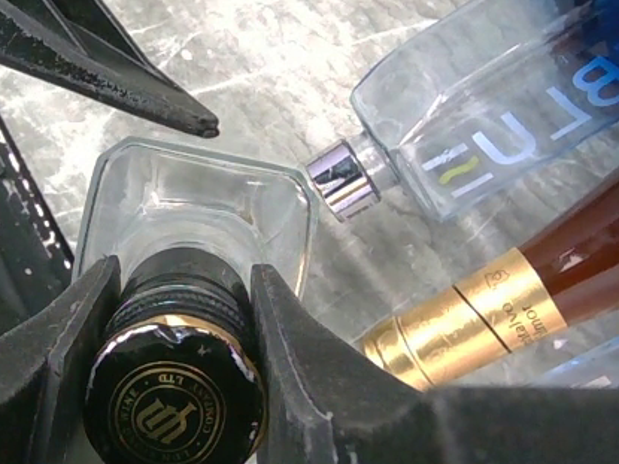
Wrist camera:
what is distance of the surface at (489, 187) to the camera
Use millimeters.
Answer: About 303 mm.
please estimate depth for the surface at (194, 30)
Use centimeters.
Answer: It's roughly 40.0 cm from the lens.
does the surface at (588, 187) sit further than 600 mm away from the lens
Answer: no
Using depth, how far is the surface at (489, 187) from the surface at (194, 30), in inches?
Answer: My estimate is 8.3 in.
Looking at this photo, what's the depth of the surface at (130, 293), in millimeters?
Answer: I'd say 119 mm.
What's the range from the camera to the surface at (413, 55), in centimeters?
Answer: Roughly 28.8 cm.
